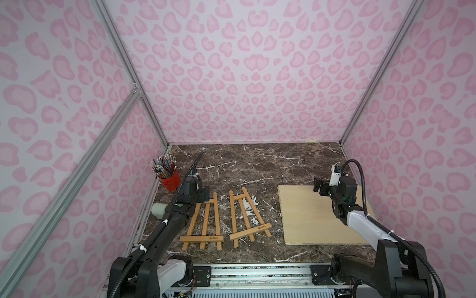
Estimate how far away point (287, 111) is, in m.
1.093
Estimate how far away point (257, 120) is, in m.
1.148
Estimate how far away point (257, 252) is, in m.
0.813
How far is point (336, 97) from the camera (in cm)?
103.3
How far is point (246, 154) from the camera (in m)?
1.176
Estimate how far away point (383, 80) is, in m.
0.909
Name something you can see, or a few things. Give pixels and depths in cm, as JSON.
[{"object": "coloured pencils bundle", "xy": [164, 166], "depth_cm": 97.1}]
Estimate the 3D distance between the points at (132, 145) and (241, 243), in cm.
72.6
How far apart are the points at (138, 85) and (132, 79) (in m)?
0.038
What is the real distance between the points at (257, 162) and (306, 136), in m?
0.396
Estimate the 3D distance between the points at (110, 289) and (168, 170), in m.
0.632
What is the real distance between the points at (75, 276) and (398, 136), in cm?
137.8
